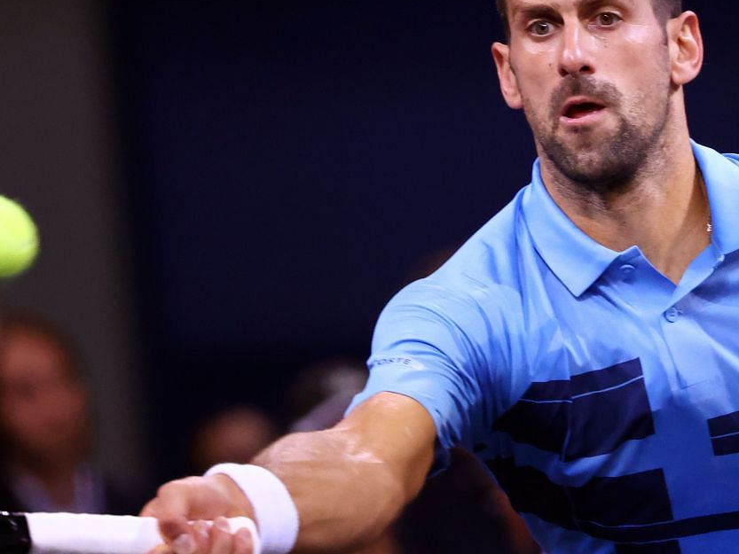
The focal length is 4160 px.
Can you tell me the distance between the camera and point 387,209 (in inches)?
676

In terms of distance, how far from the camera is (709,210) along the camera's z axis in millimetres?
5426

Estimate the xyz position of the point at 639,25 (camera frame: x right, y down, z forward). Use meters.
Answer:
(0.34, -0.32, 5.31)

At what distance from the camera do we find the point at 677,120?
5489 millimetres

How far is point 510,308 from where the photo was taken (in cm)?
522

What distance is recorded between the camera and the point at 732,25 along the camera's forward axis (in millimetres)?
16376

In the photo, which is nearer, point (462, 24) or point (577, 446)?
point (577, 446)

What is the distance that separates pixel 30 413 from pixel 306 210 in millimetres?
7164

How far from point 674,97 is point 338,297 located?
11.7m

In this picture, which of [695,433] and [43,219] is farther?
[43,219]

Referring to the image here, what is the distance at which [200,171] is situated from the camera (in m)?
17.2

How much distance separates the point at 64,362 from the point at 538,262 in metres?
4.91

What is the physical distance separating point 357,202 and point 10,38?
1685 mm

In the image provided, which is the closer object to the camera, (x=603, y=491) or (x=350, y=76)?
(x=603, y=491)

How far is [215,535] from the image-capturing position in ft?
14.0

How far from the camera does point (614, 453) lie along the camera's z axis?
203 inches

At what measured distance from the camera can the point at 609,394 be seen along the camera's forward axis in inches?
202

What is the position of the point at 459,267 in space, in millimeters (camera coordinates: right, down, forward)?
(115, -13, 5360)

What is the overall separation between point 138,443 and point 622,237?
11.3 meters

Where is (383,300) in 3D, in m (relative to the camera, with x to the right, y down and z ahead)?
(0.06, 0.09, 17.01)

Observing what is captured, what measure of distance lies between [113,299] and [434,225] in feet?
4.43
